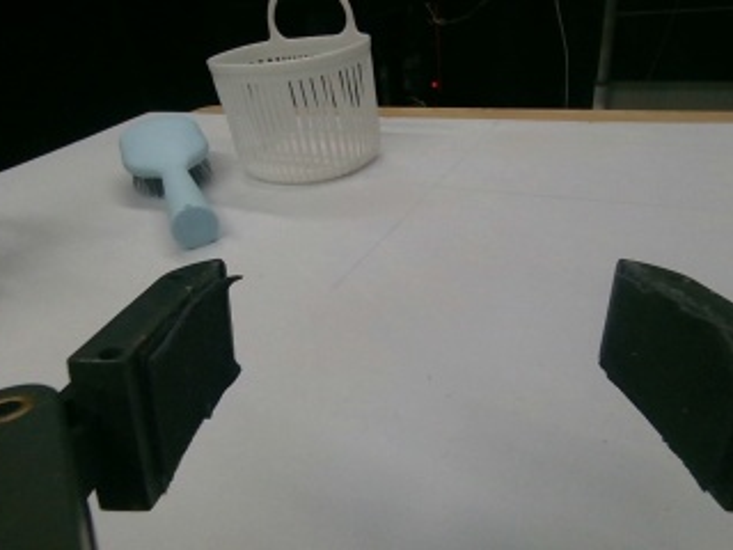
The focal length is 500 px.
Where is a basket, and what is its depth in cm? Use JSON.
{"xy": [294, 83], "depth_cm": 34.6}
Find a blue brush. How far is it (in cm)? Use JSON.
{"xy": [163, 143], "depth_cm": 41.3}
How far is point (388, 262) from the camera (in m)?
0.282
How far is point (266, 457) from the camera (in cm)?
18.1
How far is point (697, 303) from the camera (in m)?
0.078
